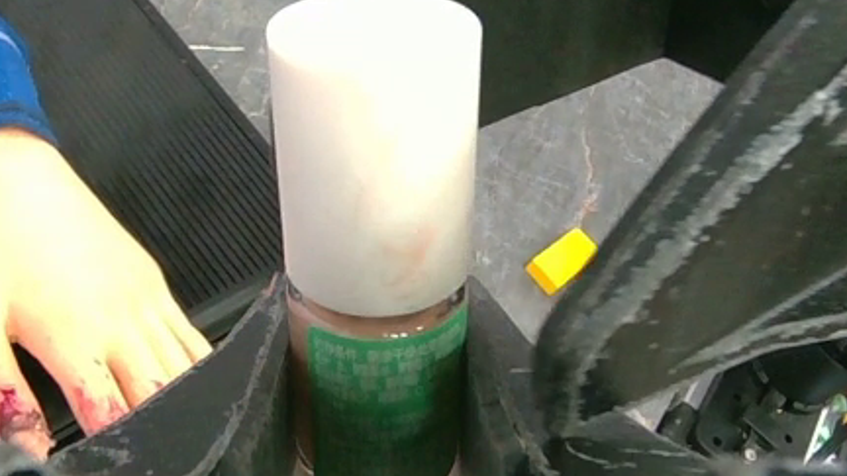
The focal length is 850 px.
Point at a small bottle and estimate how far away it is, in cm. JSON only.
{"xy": [375, 49], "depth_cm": 8.2}
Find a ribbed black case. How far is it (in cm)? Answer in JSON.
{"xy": [167, 151], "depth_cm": 43.7}
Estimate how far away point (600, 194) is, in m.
0.621
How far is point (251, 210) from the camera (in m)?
0.435
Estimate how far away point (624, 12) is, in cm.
14.0
